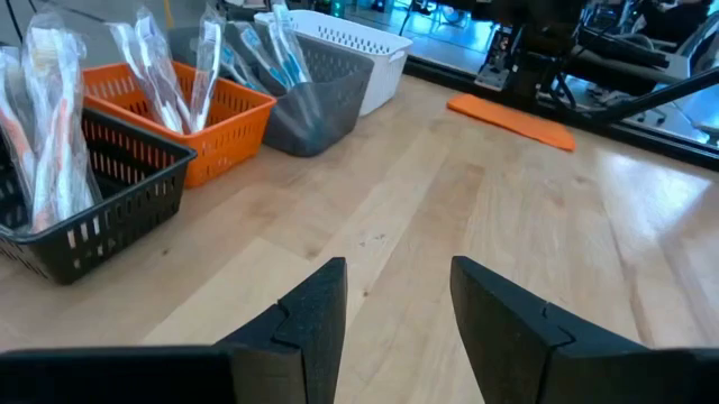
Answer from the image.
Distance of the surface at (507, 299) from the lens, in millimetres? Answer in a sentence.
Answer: From the lens, the surface at (507, 299) is about 76 millimetres away.
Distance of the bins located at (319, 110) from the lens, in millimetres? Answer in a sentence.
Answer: From the lens, the bins located at (319, 110) is about 349 millimetres away.
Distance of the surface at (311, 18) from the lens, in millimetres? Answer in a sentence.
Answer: From the lens, the surface at (311, 18) is about 578 millimetres away.
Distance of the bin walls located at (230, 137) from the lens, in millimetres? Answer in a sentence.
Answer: From the lens, the bin walls located at (230, 137) is about 308 millimetres away.
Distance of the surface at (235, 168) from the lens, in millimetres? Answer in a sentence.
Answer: From the lens, the surface at (235, 168) is about 338 millimetres away.
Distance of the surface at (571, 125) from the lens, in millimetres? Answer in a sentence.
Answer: From the lens, the surface at (571, 125) is about 629 millimetres away.
